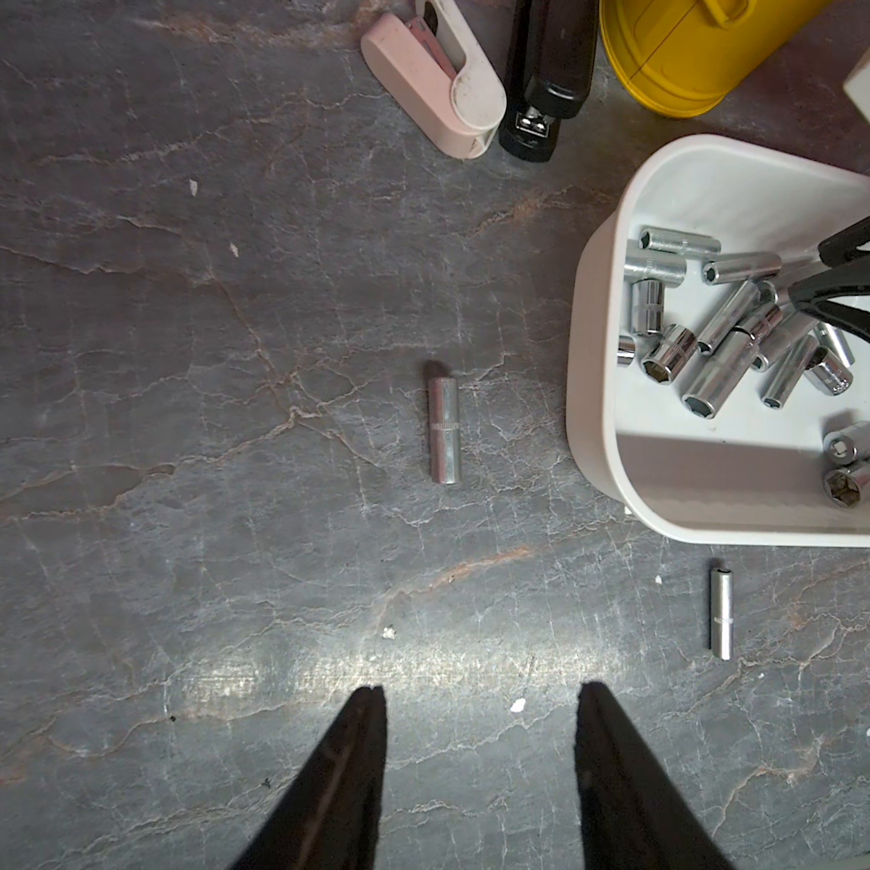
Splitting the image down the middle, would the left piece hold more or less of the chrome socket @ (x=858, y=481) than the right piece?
Less.
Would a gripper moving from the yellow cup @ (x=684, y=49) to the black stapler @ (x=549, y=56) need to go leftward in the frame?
Yes.
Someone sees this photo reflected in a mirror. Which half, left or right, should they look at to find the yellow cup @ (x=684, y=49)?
Left.
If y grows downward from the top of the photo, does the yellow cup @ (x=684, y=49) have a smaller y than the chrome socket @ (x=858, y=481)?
Yes.
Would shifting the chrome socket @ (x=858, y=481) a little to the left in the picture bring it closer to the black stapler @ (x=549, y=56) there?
Yes.
